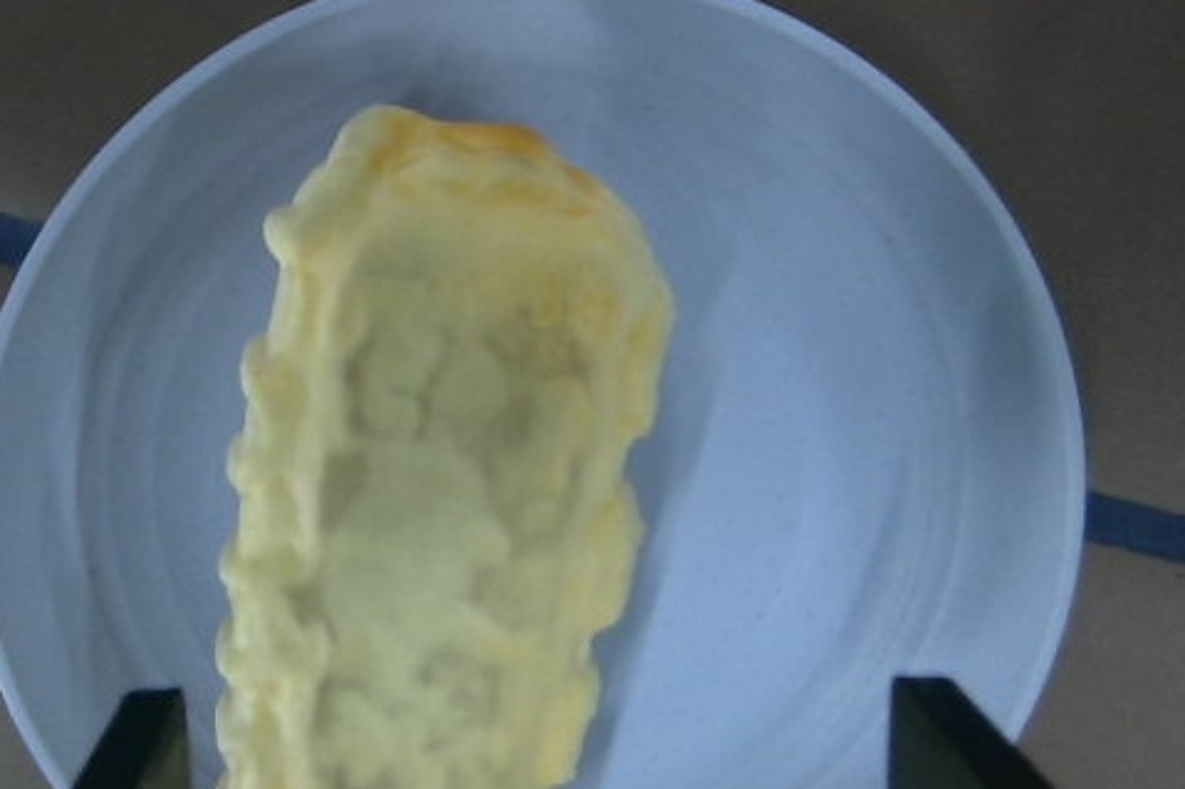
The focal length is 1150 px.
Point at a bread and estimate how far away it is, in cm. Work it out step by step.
Pixel: (453, 367)
Edges: (235, 485), (637, 543)
Size in the image = √((637 - 235)² + (543 - 485)²) = 406 px
Real size ≈ 6.4 cm
Distance from the camera = focal length · real size / size in the image = 1150 · 6.4 / 406 = 18.1 cm
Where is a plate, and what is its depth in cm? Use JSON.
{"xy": [854, 471], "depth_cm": 22.7}
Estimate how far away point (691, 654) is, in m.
0.234
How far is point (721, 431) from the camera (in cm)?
22.6
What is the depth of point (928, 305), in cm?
21.5
